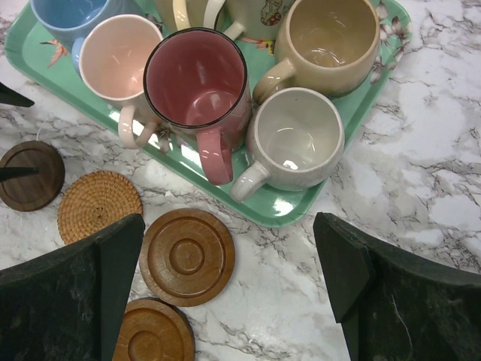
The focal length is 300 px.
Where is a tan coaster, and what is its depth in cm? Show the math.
Location: (102, 197)
Endpoints: (57, 217), (133, 186)
Apparent size = √((133 − 57)² + (217 − 186)²) = 82 px
Physical size ≈ 10.2 cm
Depth = focal length × physical size ÷ apparent size = 300 × 10.2 ÷ 82 = 37.3 cm
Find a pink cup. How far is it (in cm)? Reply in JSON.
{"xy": [196, 84], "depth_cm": 31.6}
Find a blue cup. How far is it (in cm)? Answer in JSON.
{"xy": [69, 19], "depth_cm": 33.3}
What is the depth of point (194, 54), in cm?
26.8
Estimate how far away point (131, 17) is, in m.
0.285
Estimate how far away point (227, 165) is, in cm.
25.6
